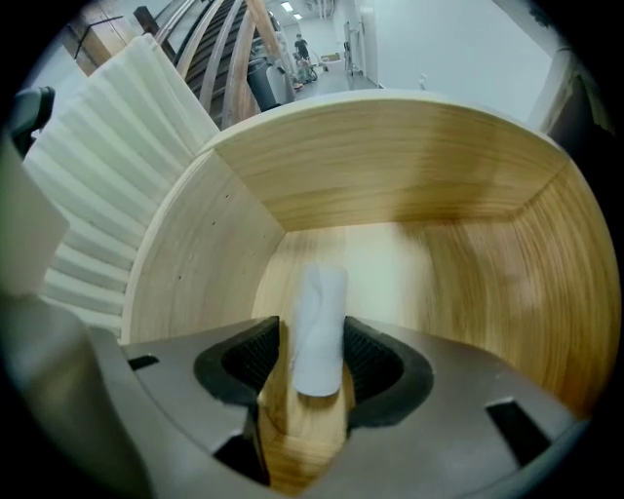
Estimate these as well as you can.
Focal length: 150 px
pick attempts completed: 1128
How much more depth does the spot at pixel (264, 252) have than the open wooden drawer seen at (390, 167)? (Unit: cm) Format: JSON
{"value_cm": 6.5}
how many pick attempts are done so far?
1128 pick attempts
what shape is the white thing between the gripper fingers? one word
Cylindrical
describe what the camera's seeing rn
A gripper with black finger pads is around a white roll-like object inside a light wooden box, with a white-walled room and a person in the background.
Judge whether the spot at pixel (212, 165) lies more than 9.6 cm away from the camera. Format: JSON
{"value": false}
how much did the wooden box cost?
Can't tell the box's price from a photo.
Distance between the spot at pixel (380, 298) and the open wooden drawer seen at (390, 167) please
(Unit: cm) Format: JSON
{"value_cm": 9.1}
